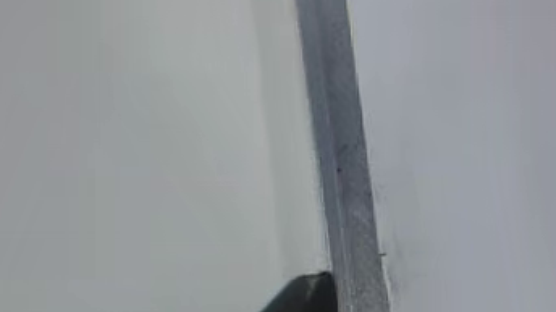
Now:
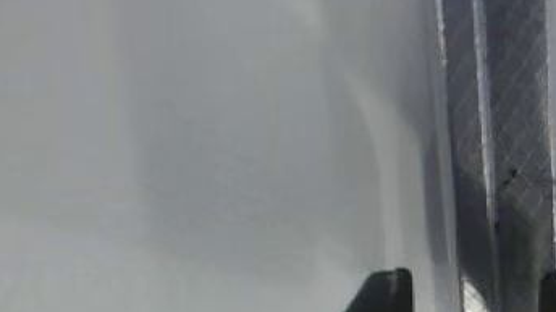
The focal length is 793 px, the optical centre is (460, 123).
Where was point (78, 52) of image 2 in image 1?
[157, 105]
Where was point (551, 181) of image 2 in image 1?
[365, 155]
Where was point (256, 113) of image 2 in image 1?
[232, 131]
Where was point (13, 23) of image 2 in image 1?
[132, 93]
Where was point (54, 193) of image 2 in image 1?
[139, 168]
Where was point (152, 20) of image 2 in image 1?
[190, 91]
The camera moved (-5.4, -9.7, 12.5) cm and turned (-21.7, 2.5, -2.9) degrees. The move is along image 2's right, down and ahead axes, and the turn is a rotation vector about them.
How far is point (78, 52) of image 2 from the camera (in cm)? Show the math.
Match in image 1: (157, 105)
Lens distortion: small
Without the rotation = (157, 105) rotated by (21.7, -2.5, 2.9) degrees = (96, -236)
Parallax in y = -236 - 52 = -288 px
Pixels from centre = -236 - 123 = -359 px
Depth = (focal length * move down - pixels from centre * move ahead) / parallax = (793 * (-9.7) - (-359) * 12.5) / (-288) = (-7692.1 - (-4487.5)) / (-288) = -3204.6 / (-288) = 11.1 cm
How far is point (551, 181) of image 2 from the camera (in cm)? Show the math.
Match in image 1: (365, 155)
Lens distortion: small
Without the rotation = (365, 155) rotated by (21.7, -2.5, 2.9) degrees = (329, -163)
Parallax in y = -163 - 181 = -344 px
Pixels from centre = -163 - 123 = -286 px
Depth = (focal length * move down - pixels from centre * move ahead) / parallax = (793 * (-9.7) - (-286) * 12.5) / (-344) = (-7692.1 - (-3575)) / (-344) = -4117.1 / (-344) = 12.0 cm
